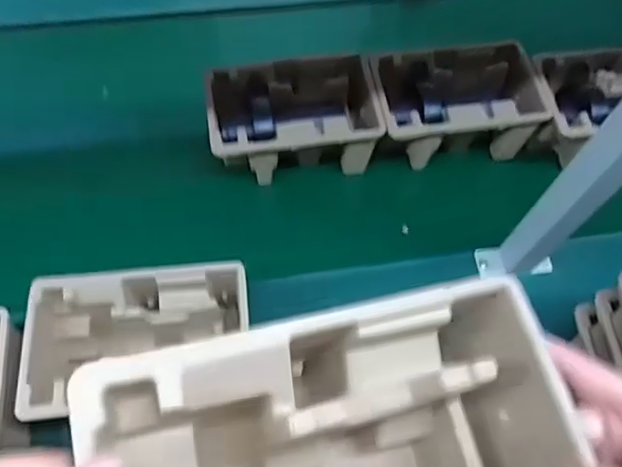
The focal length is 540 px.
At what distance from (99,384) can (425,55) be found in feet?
2.19

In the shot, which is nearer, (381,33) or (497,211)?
(497,211)

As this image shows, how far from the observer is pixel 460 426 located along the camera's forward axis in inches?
11.87

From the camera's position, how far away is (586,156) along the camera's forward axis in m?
0.52

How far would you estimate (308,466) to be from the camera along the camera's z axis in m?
0.30

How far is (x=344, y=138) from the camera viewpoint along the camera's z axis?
70.1 centimetres

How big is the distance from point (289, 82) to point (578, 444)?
1.940 feet

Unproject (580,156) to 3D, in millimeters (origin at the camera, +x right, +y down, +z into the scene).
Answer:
(261, -74, 525)

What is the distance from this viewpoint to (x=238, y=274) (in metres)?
0.59

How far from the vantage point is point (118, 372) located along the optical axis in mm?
222

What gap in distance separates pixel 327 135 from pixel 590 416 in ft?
1.60

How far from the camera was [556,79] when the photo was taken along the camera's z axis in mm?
791

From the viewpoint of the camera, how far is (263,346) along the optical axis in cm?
24.4

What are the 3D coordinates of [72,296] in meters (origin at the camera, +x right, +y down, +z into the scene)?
(-0.253, 0.067, 0.568)

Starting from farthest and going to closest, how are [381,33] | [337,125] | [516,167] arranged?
1. [381,33]
2. [516,167]
3. [337,125]

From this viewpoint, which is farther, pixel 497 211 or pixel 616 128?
pixel 497 211

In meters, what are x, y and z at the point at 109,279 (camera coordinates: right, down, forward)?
(-0.220, 0.050, 0.586)

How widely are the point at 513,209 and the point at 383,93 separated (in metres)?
0.29

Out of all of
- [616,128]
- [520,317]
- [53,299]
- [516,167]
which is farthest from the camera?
[516,167]

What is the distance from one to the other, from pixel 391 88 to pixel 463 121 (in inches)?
4.38

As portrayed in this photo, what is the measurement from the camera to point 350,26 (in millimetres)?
1028

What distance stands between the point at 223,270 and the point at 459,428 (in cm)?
34.7

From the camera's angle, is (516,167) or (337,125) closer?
(337,125)
